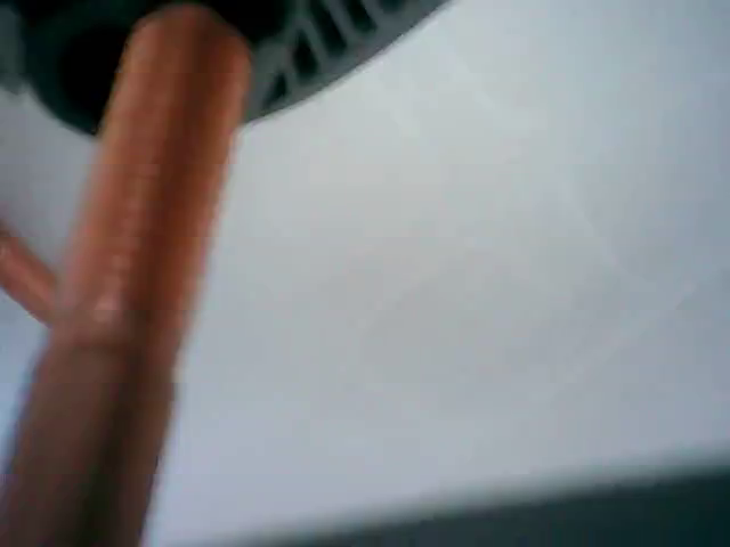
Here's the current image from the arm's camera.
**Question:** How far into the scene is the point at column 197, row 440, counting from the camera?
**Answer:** Around 9.0 inches.

